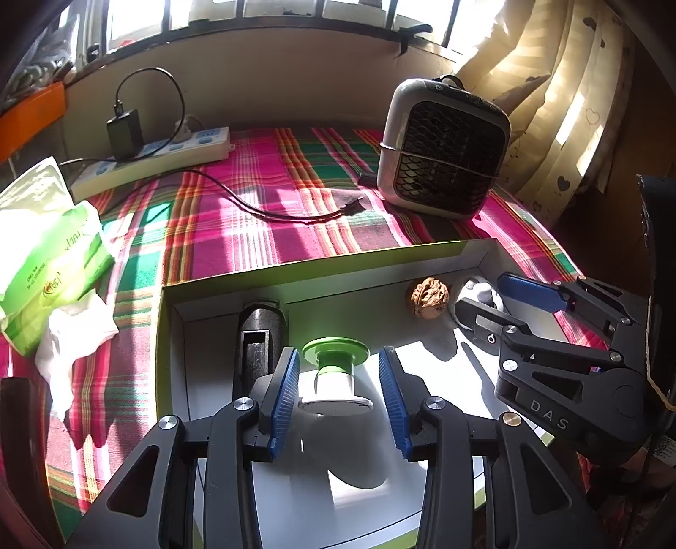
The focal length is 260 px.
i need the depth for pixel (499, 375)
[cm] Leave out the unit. 9.2
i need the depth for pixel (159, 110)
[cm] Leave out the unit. 30.5
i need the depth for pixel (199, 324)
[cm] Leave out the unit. 14.1
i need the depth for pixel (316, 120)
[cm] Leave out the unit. 42.6
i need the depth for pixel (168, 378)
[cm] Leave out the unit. 9.8
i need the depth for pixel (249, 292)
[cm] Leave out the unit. 14.1
